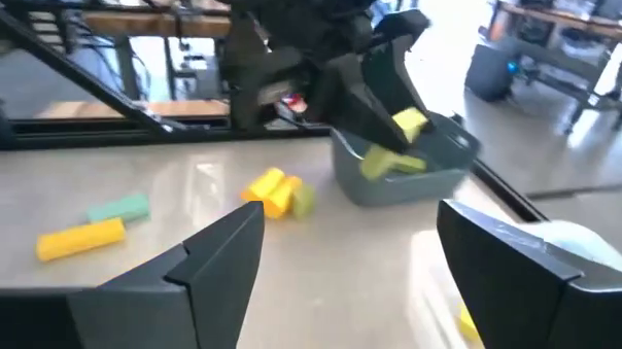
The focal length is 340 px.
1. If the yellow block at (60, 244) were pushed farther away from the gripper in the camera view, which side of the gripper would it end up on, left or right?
left
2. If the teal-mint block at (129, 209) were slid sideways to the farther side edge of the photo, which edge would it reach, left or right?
right
